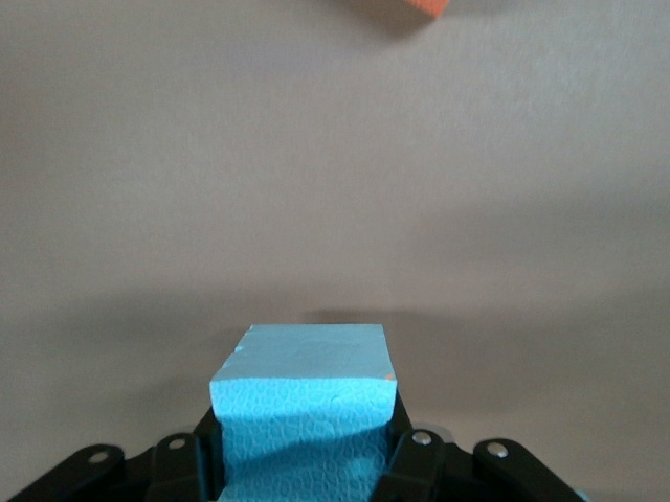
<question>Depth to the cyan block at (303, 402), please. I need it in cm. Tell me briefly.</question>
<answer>Roughly 11.9 cm.</answer>
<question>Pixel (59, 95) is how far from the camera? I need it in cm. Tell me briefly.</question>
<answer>21.0 cm, roughly.</answer>
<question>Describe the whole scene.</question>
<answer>A black gripper at the bottom of the view holds a light blue block with a textured front face, above a plain grey surface. Part of an orange-red object shows at the top edge, and soft shadows fall across the surface.</answer>
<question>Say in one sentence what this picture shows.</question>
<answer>A black gripper is holding a light blue block over a grey surface, with a bit of an orange-red object visible at the top edge.</answer>
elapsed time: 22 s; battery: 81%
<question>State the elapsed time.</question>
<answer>22 s</answer>
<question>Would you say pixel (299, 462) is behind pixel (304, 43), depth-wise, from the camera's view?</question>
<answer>No.</answer>
